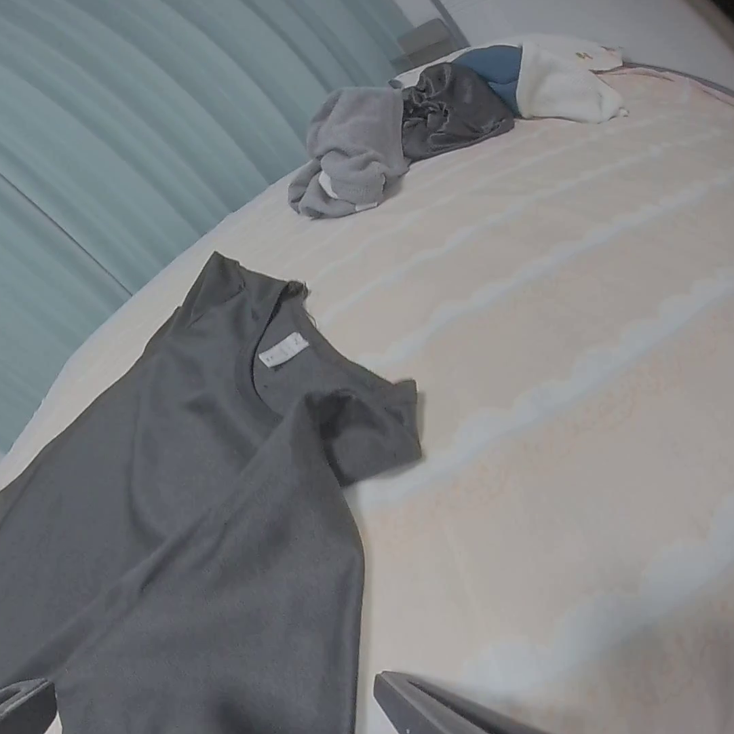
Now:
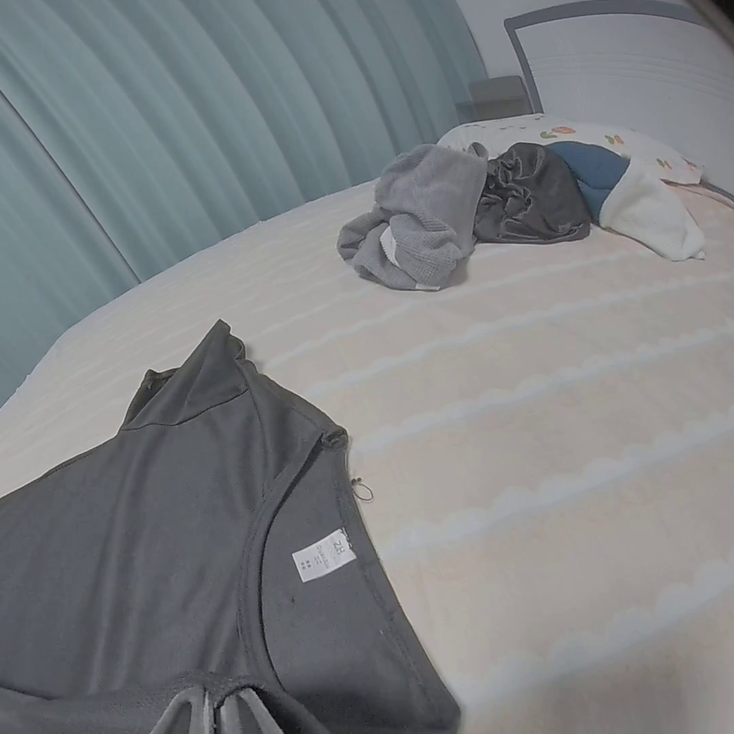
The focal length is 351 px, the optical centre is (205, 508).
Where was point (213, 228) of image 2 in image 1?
[190, 229]
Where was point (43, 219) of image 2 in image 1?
[31, 254]
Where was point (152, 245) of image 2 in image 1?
[136, 257]
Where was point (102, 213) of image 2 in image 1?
[85, 237]
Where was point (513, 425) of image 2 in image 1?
[443, 265]
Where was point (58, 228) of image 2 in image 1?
[47, 260]
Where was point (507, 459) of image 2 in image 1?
[441, 288]
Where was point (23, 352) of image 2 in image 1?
[37, 383]
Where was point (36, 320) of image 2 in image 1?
[43, 351]
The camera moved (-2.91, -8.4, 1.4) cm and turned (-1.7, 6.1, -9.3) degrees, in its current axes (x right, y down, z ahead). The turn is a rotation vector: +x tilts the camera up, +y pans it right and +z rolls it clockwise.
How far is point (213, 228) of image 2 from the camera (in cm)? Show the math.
Same point in image 1: (190, 229)
Lens distortion: too large to triangulate
Depth ≈ 118.7 cm
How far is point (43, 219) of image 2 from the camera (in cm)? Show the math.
Same point in image 1: (31, 254)
Lens distortion: too large to triangulate
Depth ≈ 120.1 cm
